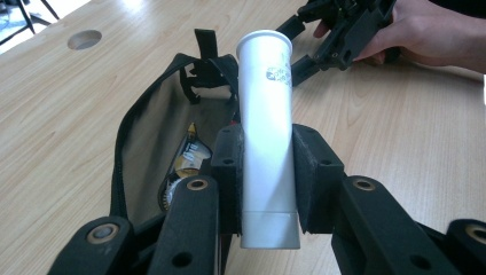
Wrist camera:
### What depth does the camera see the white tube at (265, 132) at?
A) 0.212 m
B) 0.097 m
B

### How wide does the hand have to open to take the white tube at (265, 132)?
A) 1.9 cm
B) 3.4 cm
A

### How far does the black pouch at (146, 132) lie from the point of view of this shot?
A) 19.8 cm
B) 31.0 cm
A

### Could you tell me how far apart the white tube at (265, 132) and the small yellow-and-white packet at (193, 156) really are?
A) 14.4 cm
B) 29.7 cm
A

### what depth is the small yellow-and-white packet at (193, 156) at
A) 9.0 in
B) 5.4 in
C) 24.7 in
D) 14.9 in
A

